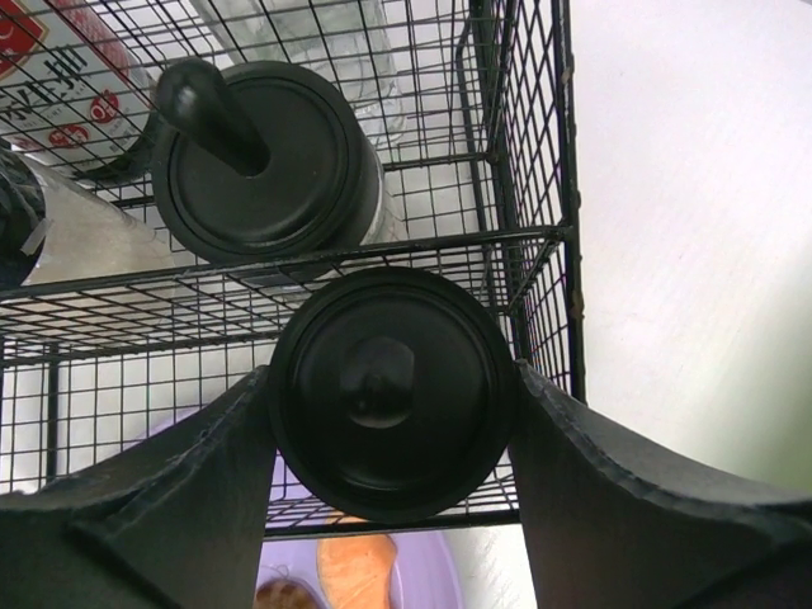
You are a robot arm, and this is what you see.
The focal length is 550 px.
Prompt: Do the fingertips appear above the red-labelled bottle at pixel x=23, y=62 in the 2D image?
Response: no

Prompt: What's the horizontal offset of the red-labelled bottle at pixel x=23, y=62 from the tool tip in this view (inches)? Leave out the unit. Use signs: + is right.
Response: -5.0

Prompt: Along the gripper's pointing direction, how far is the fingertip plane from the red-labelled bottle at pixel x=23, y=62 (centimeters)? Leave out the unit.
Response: 10.2

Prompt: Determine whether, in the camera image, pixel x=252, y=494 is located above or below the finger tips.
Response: below

